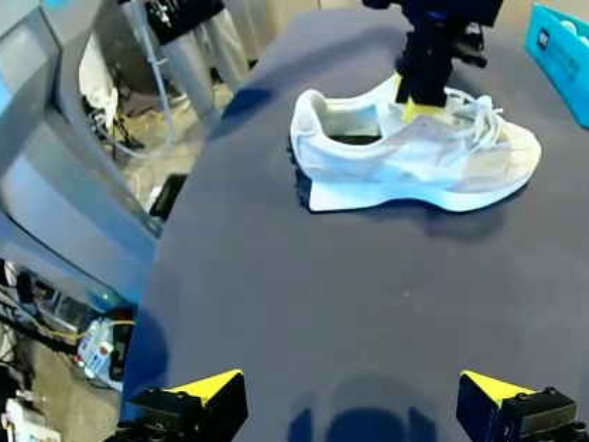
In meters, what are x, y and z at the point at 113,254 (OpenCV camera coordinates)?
(-0.429, 0.059, 0.604)

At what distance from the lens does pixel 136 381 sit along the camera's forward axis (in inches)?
10.84

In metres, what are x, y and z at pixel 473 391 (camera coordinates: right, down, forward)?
(0.061, 0.059, 0.077)

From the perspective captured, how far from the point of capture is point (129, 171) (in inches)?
76.76

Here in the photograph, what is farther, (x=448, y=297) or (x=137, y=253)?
(x=137, y=253)

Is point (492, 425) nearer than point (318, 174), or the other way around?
point (492, 425)

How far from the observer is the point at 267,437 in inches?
8.46

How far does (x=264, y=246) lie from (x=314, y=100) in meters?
0.16

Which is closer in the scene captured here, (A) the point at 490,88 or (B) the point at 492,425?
(B) the point at 492,425

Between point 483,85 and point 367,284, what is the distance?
43.0 cm

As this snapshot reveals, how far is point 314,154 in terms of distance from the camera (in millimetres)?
278

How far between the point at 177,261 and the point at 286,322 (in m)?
0.17

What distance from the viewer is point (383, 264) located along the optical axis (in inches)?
10.97

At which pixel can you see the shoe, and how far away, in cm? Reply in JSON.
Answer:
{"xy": [417, 160], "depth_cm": 25.2}

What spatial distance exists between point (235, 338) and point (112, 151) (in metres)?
2.43

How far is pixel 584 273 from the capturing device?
0.21 m

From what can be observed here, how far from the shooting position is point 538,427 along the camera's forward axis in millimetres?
43

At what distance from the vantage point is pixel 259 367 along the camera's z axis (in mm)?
253
